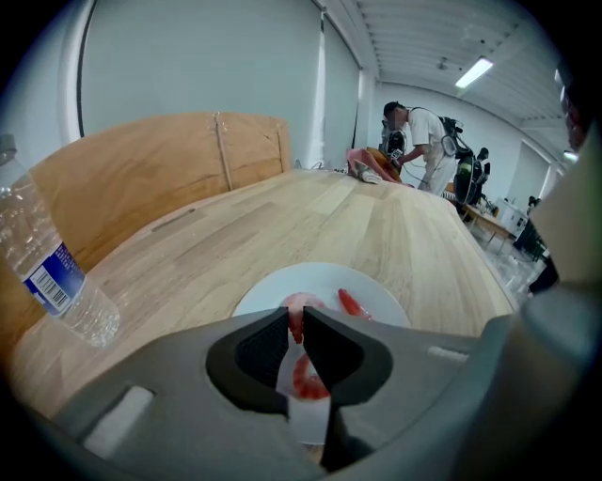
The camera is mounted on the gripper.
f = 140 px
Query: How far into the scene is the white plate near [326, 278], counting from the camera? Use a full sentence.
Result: The z-distance from the camera to the white plate near [326, 278] is 5.8 inches.
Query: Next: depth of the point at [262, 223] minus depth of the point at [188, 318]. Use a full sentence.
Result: Measured from the camera, the point at [262, 223] sits behind the point at [188, 318] by 5.9 inches.
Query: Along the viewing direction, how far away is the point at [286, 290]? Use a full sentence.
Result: The range from the camera to the point at [286, 290] is 5.5 inches.
